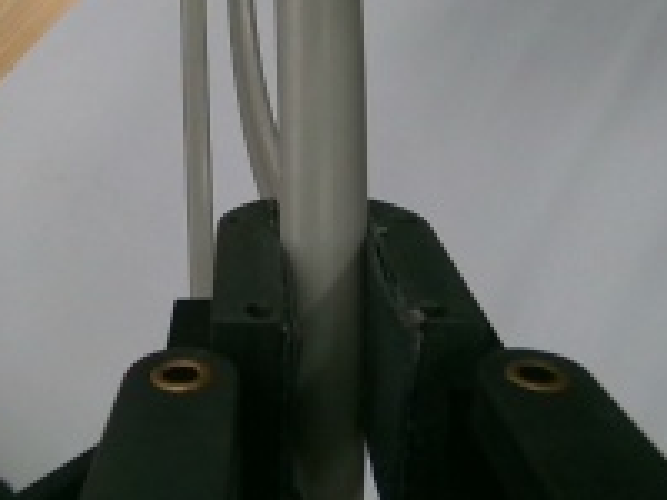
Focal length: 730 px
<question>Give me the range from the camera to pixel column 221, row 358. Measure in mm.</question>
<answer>76</answer>
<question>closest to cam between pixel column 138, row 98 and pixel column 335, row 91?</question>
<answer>pixel column 335, row 91</answer>
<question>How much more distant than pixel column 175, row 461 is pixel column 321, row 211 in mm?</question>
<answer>35</answer>
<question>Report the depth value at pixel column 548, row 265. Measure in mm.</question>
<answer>384</answer>
